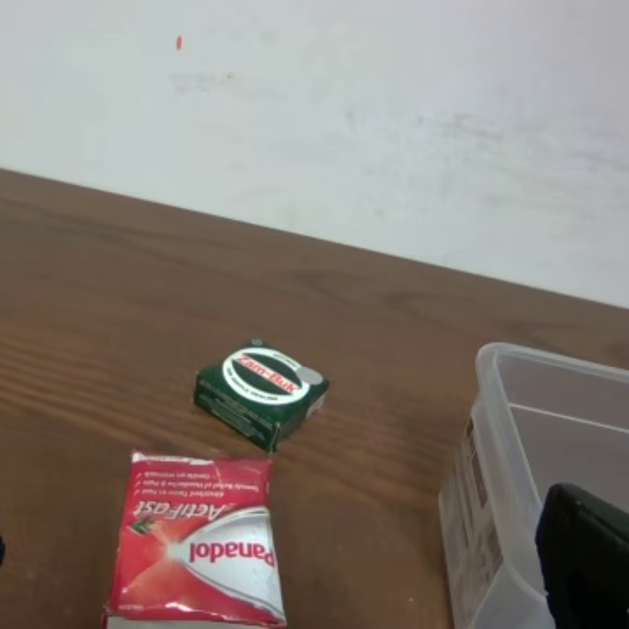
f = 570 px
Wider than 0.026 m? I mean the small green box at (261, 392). yes
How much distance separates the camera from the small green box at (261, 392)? 34.3 cm
